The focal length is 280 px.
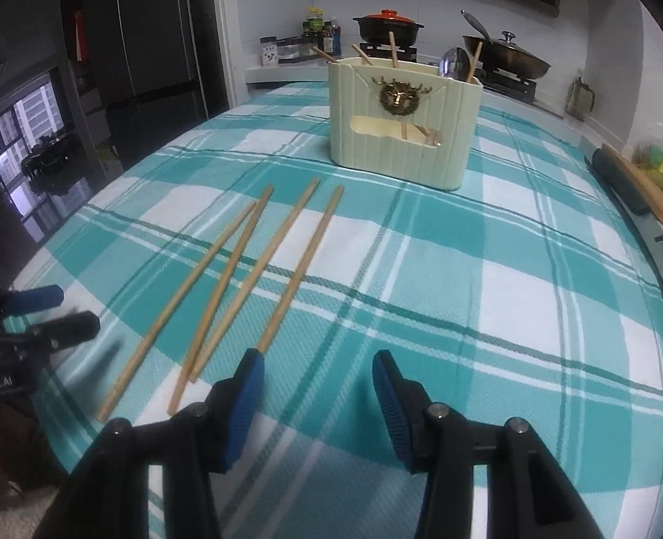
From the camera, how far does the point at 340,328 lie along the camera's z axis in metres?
0.17

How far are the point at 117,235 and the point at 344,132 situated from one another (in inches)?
10.87

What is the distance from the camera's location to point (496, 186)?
0.30 meters

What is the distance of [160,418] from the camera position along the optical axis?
4.94 inches

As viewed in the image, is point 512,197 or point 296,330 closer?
point 296,330

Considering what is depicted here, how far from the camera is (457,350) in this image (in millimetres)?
161

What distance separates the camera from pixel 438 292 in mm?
193

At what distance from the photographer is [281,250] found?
22.1 centimetres

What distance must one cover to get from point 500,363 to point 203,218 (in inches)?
10.96

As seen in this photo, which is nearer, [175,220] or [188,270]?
[188,270]

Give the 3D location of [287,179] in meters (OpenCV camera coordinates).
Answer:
(-0.048, -0.099, 0.299)

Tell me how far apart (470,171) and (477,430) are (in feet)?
1.12

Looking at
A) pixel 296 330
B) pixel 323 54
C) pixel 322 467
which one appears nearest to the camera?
pixel 322 467

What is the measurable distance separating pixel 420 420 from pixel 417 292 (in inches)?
5.01

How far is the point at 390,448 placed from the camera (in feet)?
0.40

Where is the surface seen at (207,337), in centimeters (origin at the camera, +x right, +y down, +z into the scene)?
(-8.0, 4.3, 16.6)

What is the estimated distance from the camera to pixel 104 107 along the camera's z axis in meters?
0.96
